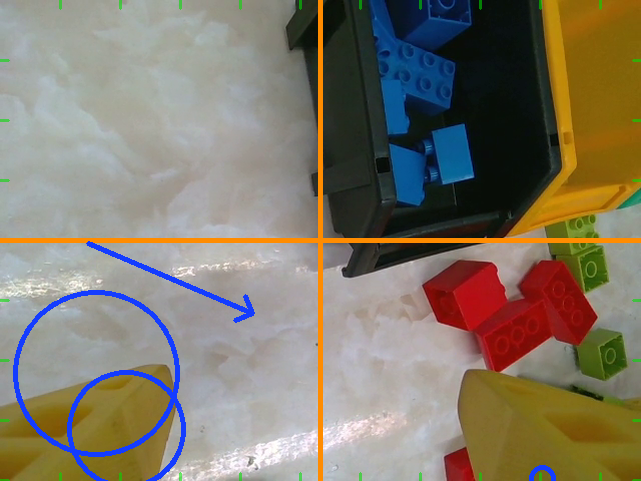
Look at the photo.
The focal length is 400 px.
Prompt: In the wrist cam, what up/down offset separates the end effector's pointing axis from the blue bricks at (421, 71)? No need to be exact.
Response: Up by 6 centimeters.

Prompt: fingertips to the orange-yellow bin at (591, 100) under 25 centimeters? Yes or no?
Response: No.

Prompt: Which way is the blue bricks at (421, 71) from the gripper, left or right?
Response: Right.

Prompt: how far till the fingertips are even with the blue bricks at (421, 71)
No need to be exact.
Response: 20 centimeters.

